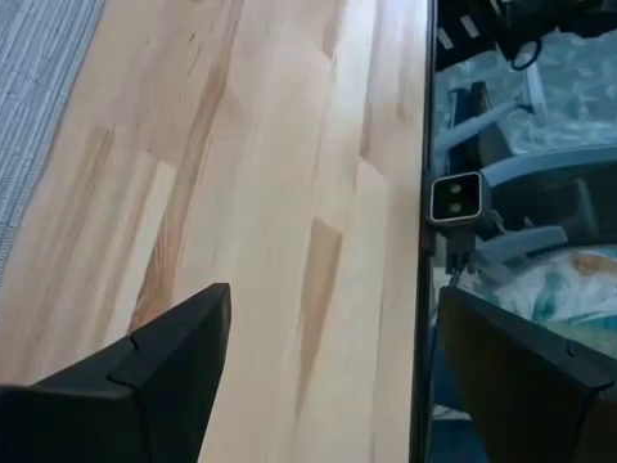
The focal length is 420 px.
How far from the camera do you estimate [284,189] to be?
247 mm

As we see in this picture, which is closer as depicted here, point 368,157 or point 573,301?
point 368,157

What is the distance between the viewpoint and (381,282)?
12.13 inches

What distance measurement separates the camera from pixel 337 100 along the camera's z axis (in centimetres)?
30.4

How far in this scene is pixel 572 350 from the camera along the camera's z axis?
0.234ft

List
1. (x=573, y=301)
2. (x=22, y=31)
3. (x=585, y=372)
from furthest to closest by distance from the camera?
(x=573, y=301) > (x=22, y=31) > (x=585, y=372)

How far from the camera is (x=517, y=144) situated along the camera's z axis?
6.375 ft

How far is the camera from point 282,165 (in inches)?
9.80

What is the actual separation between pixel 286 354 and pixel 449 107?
133.8cm

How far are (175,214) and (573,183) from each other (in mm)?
1607

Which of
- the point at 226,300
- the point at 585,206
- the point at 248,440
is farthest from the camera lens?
the point at 585,206

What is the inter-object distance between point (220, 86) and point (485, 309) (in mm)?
184

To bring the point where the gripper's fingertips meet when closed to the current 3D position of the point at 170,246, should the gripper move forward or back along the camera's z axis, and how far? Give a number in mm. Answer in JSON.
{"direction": "forward", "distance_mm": 76}

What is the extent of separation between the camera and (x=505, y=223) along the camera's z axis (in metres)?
1.27

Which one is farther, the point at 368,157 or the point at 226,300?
the point at 368,157

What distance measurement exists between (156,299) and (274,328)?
7.1 cm

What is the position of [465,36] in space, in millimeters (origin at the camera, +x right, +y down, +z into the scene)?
(251, -310, 664)

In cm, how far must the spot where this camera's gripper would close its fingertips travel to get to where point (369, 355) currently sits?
18.8

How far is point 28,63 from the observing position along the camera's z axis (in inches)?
6.03

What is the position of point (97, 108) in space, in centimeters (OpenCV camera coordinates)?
(-8.7, -5.1, 17.0)

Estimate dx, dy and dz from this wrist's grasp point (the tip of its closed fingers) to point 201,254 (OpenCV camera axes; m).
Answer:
(-0.060, -0.009, 0.087)

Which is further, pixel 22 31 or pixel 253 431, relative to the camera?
pixel 253 431

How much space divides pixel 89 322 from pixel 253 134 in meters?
0.13

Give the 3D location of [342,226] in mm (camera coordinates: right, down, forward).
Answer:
(23, -3, 284)

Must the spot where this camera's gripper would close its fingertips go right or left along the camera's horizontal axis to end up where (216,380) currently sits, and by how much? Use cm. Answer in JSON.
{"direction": "left", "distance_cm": 3.0}

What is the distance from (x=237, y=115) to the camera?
0.23 metres

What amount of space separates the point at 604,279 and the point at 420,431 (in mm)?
1811
